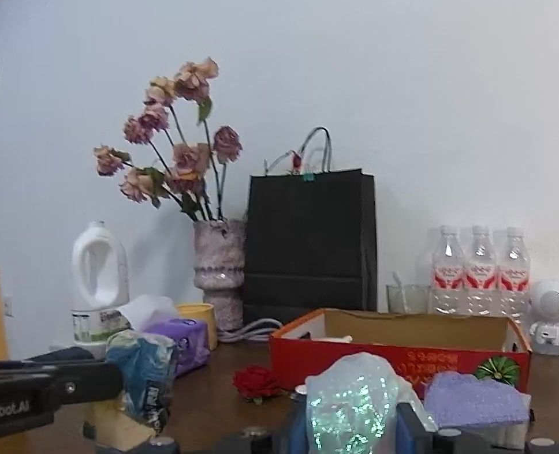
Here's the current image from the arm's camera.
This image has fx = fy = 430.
From this vantage point, how far off is the surface at <525, 120>? Roughly is fine.

73 centimetres.

does the surface at <225, 188> exceed 200 centimetres in distance from the camera
Return a boolean.

False

Give me the range from the camera to the surface at <300, 200>. Roughly is fine.

83 centimetres.

Given 120 centimetres, is the surface at <318, 273> nearer the camera than that? Return a boolean.

True

Compare the depth of the surface at <101, 373> and the surface at <428, 288>. Which is farther?

The surface at <428, 288>.

What's the camera depth reading for the surface at <310, 267>? Roughly is fine.

81 centimetres.

I want to know how far the surface at <318, 273> is from the surface at <310, 267>. Roughly is fine.

2 centimetres.

